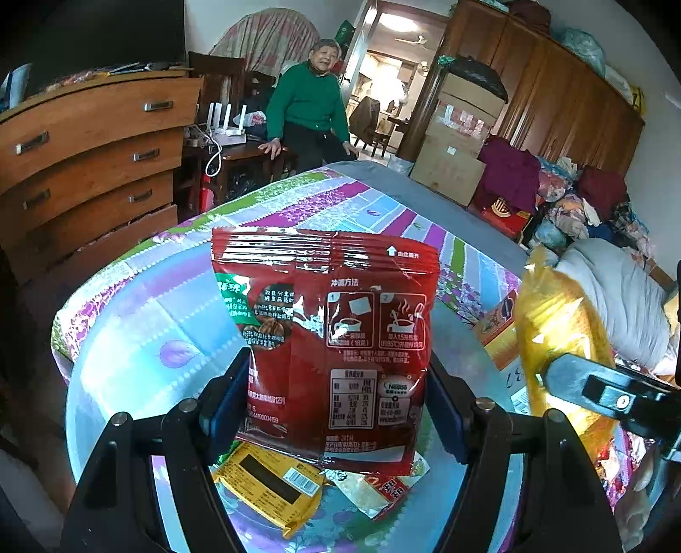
Seen from the camera, the point at [372, 162] lies further off than the point at [327, 485] by about 1.07 meters.
The range from the camera to the point at [527, 123] is 1.40 meters.
Of the point at [560, 202] and the point at [374, 404], the one sitting further away is the point at [560, 202].
When the point at [537, 141] and the point at [234, 483] are compared by camera distance, the farther is the point at [537, 141].
A straight line from the point at [527, 123] to the point at [327, 485] would be 2.35 meters long.
